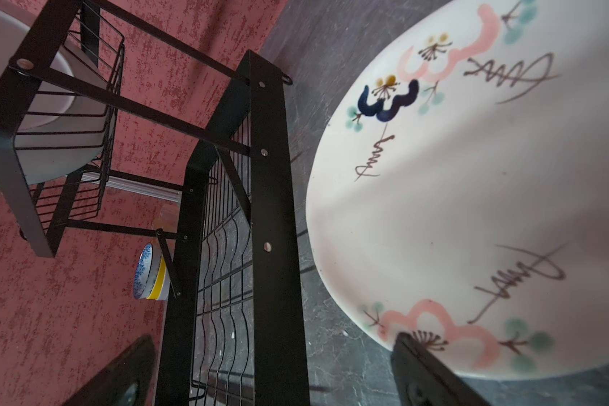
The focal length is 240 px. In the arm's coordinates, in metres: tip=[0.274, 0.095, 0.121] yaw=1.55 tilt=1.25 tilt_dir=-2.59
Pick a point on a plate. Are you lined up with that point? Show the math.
Plate: at (463, 202)
Where the gripper would land if lowered vertically: (414, 344)
Error right in the image ≈ 0.047 m
Error up in the image ≈ 0.067 m
Image right, in the arm's axes = (cos(yaw), sin(yaw)) = (cos(1.55), sin(1.55)) = (0.021, 1.000)
Image up, in the arm's axes = (-sin(yaw), cos(yaw)) = (-1.000, 0.021)
Move = error right × image right + error up × image up = 0.047 × (0.021, 1.000) + 0.067 × (-1.000, 0.021) = (-0.066, 0.048) m
Goal = tip + move = (0.274, 0.095) + (-0.066, 0.048) = (0.208, 0.143) m
Length of the move = √((-0.066)² + 0.048²) = 0.082 m
Lined up (within 0.02 m)? 0.082 ≥ 0.02, so no
